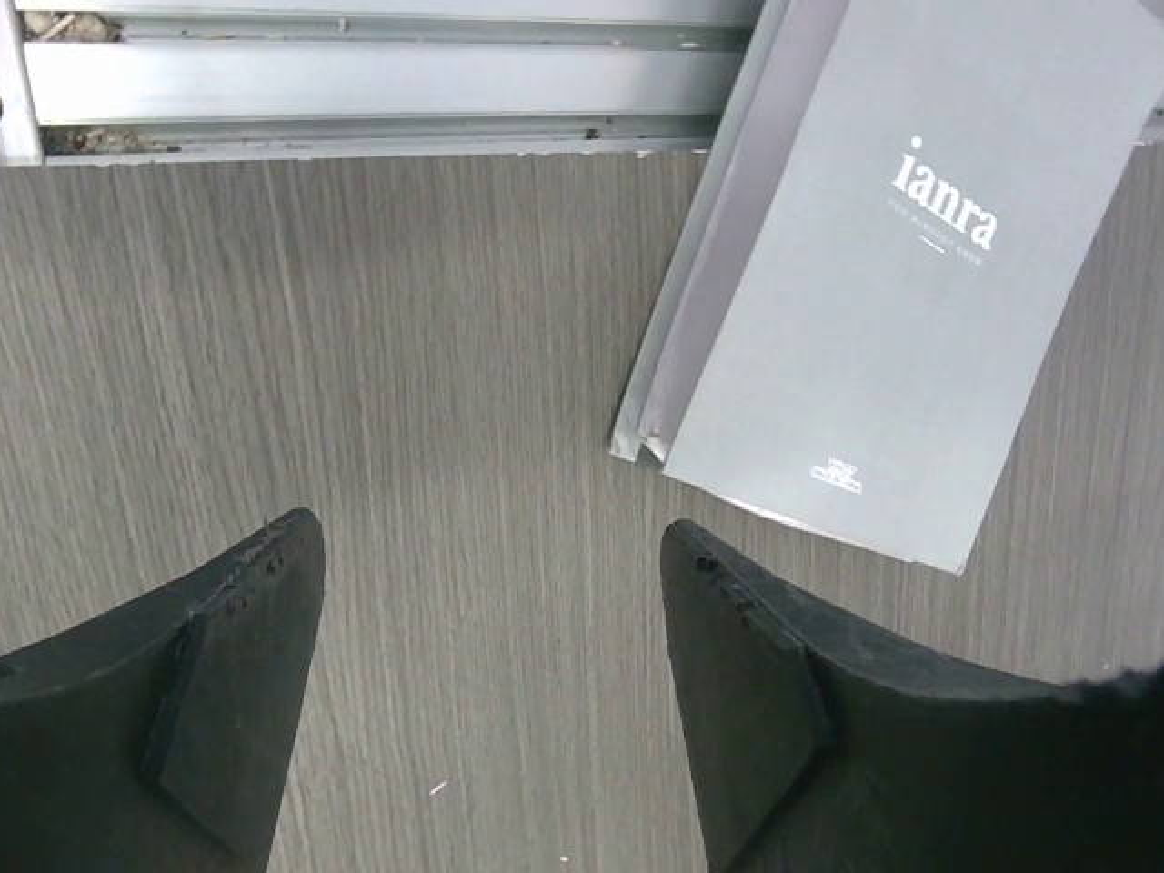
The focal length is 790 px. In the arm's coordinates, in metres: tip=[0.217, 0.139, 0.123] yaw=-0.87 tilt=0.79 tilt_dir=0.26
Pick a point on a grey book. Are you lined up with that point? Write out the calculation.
Grey book: at (895, 273)
Spot straight below the gripper: (354, 442)
Gap right in the picture: about 0.180 m
Gap up in the picture: about 0.055 m
Picture right, in the arm's axes = (cos(yaw), sin(yaw)) = (cos(-0.87), sin(-0.87)) = (0.645, -0.764)
Picture up, in the arm's axes = (-sin(yaw), cos(yaw)) = (0.764, 0.645)
Move = gap right * picture right + gap up * picture up = 0.180 * (0.645, -0.764) + 0.055 * (0.764, 0.645) = (0.158, -0.102) m
New position = tip + move = (0.217, 0.139) + (0.158, -0.102) = (0.375, 0.037) m
Length of the move = sqrt(0.158^2 + (-0.102)^2) = 0.188 m
Lined up (within 0.02 m)? 0.188 >= 0.02, so no
